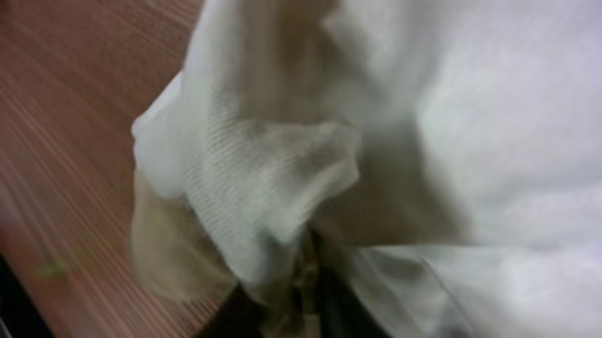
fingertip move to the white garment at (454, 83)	5 cm right, 5 cm up, 3 cm forward
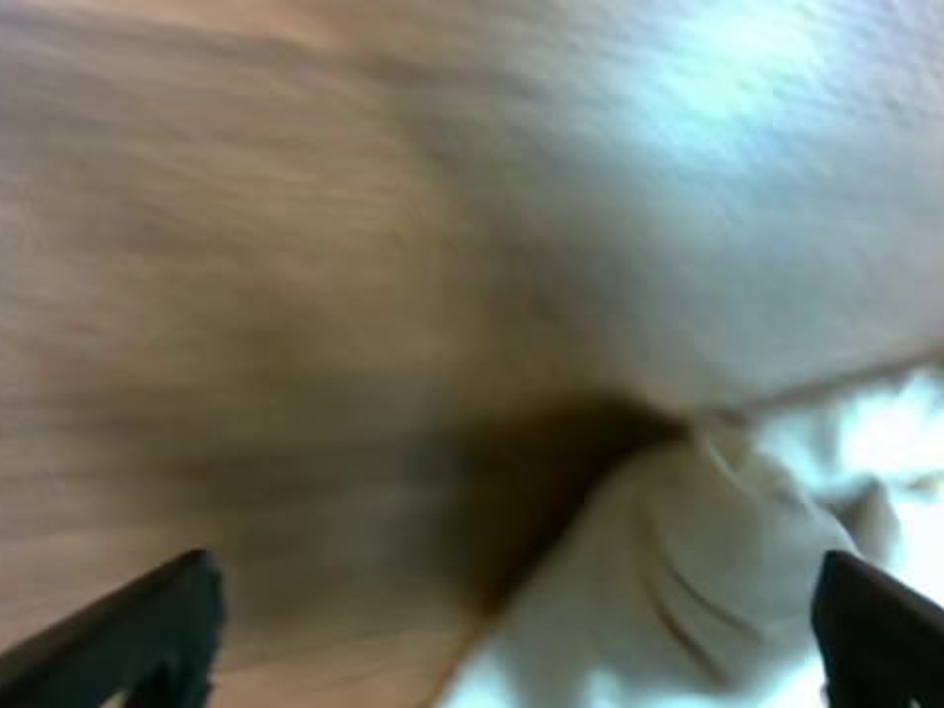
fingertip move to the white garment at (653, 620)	3 cm right, 4 cm down, 2 cm forward
